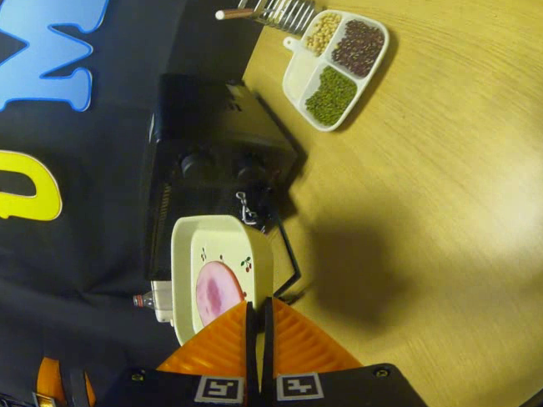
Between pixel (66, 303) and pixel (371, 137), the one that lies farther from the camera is pixel (66, 303).
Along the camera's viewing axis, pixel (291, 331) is 0.11 meters out.
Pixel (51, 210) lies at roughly 0.60 meters from the camera.
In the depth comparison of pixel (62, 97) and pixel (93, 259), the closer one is pixel (62, 97).
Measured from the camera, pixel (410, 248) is 0.21 meters away.
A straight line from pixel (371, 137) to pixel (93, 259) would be 0.97 meters long.
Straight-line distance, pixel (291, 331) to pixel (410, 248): 0.15 meters.
